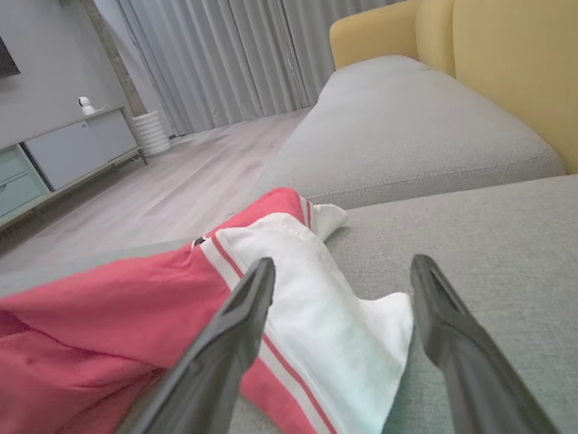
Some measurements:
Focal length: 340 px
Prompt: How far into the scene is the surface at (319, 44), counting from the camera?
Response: Around 333.6 cm.

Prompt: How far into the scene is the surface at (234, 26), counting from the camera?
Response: Around 345.4 cm.

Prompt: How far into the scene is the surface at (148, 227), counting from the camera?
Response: Around 168.5 cm.

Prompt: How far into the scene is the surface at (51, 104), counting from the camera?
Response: Around 267.5 cm.

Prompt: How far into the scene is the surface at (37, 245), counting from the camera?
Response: Around 192.7 cm.

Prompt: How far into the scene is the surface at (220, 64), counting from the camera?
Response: Around 364.7 cm.

